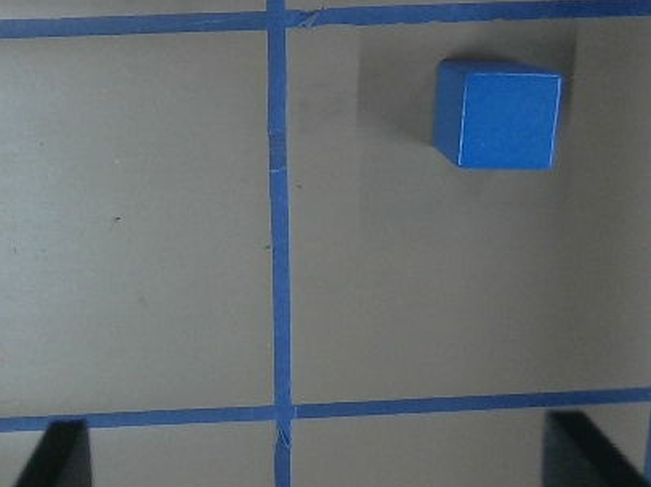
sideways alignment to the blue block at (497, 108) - 10.6 cm right
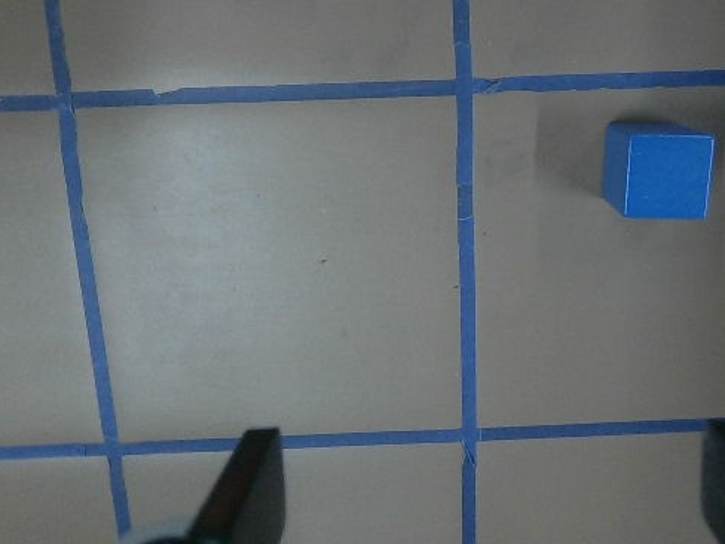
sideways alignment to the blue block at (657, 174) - 11.2 cm right
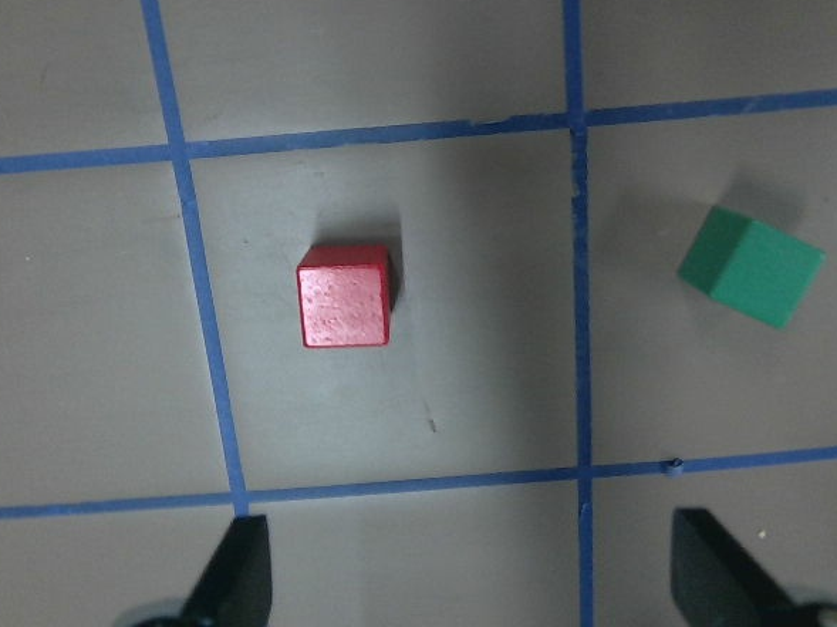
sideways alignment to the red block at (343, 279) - 5.4 cm left
